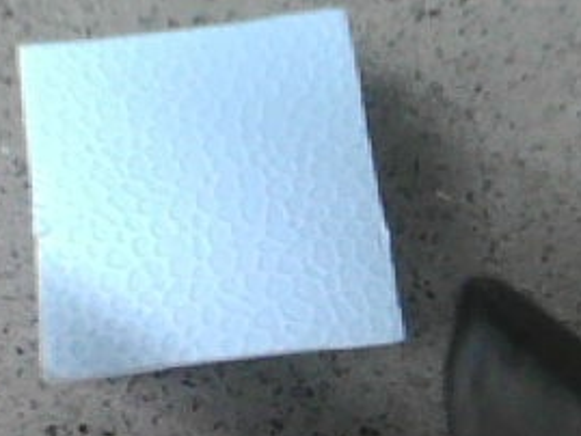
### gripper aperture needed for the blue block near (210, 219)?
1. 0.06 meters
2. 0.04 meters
1.

